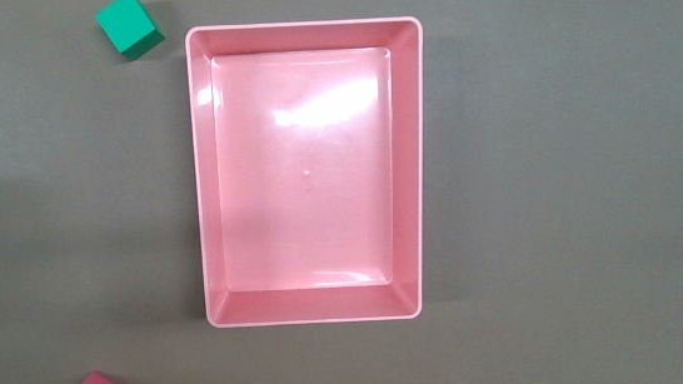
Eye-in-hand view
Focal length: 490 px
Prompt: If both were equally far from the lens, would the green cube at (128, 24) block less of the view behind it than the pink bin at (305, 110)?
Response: Yes

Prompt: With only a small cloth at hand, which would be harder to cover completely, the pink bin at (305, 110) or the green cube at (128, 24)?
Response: The pink bin

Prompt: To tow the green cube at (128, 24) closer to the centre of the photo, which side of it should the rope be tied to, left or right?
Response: Right

